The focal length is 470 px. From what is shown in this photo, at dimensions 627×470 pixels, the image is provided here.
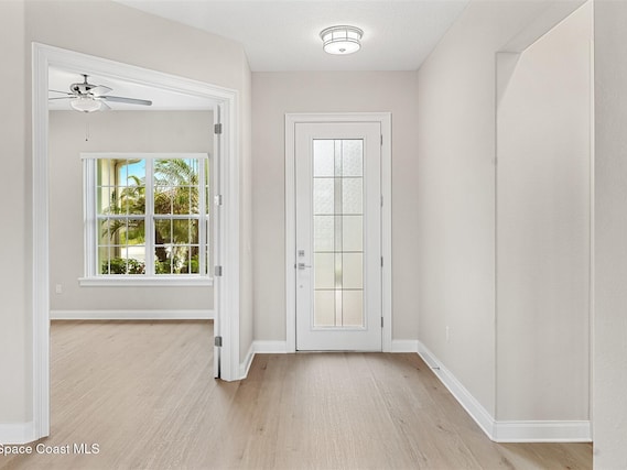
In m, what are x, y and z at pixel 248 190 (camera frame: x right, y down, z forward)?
(-0.59, -0.40, 4.26)

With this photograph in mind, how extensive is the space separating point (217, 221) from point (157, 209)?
291 cm

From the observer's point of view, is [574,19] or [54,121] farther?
[54,121]

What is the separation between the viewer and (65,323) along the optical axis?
5973mm

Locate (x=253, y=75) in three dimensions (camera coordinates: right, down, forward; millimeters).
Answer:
(-575, -1540, 4540)

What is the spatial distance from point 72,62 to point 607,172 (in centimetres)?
283

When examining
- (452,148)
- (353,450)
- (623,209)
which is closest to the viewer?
(623,209)

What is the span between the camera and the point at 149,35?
320 centimetres

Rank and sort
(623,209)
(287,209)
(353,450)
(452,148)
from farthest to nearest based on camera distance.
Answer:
(287,209) > (452,148) > (353,450) > (623,209)

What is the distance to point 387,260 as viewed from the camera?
4.60 m

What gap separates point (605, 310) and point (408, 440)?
4.71 ft

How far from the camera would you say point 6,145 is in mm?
2572

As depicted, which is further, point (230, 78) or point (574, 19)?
point (230, 78)

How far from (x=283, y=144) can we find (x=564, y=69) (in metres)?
2.52

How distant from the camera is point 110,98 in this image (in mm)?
4648

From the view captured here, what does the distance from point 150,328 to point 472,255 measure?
13.5 feet

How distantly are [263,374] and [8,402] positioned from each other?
6.02 feet

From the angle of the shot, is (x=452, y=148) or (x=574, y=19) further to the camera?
(x=452, y=148)

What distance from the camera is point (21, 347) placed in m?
2.60

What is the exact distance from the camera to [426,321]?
431cm

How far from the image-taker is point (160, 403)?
3.24 metres

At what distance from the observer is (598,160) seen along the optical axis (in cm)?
172

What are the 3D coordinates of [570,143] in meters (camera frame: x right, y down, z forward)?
(1.46, -0.52, 2.71)
